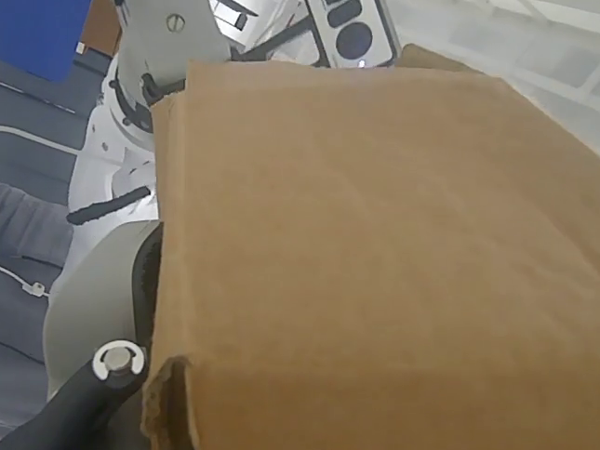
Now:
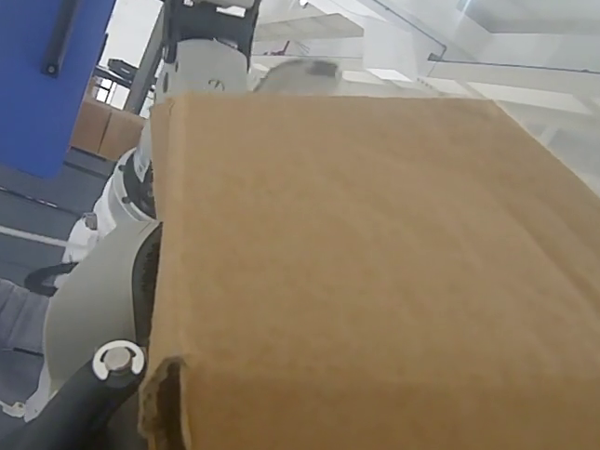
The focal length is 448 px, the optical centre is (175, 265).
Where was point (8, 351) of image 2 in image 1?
[18, 259]
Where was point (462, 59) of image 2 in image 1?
out of view
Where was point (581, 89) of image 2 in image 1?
out of view
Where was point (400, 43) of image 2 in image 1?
out of view
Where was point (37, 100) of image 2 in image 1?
out of view
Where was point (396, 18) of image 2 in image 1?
out of view
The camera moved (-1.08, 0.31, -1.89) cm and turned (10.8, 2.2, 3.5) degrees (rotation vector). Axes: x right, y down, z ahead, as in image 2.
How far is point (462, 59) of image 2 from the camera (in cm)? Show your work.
Same point in image 1: out of view, so can't triangulate
Depth by eye ≈ 524.5 cm
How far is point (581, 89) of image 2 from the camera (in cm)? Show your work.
Same point in image 1: out of view, so can't triangulate
Depth by eye ≈ 403.6 cm
